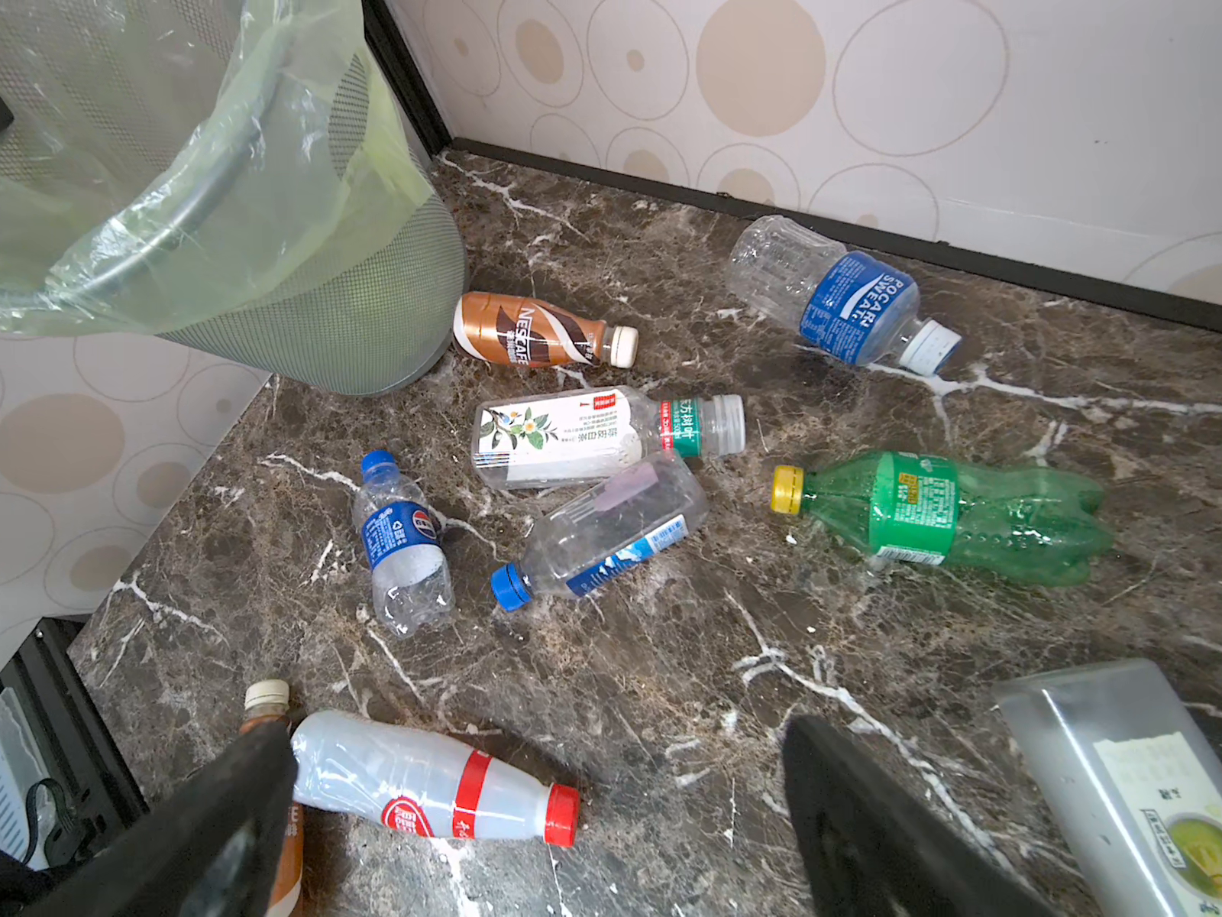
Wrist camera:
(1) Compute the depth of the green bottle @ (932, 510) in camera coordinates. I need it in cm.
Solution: 28.8 centimetres
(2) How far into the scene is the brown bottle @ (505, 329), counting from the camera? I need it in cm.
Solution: 44.5 centimetres
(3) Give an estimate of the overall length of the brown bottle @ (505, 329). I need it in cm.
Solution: 16.1 centimetres
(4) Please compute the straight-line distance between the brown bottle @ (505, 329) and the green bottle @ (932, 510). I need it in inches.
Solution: 12.7 inches
